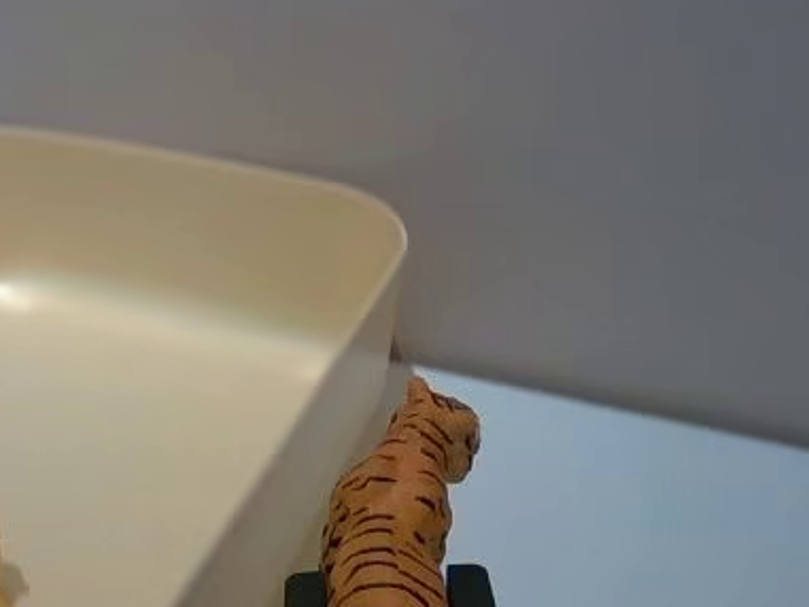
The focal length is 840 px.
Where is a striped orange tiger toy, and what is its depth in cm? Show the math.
Location: (391, 548)
Endpoints: (321, 571), (444, 576)
Size in the image = sqrt((444 - 321)**2 + (576 - 571)**2) = 123 px
Physical size ~ 2.3 cm
Depth = focal length * physical size / size in the image = 840 * 2.3 / 123 = 15.7 cm
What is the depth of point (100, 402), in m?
0.354
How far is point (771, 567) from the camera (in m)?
0.303
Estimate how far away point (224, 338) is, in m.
0.386
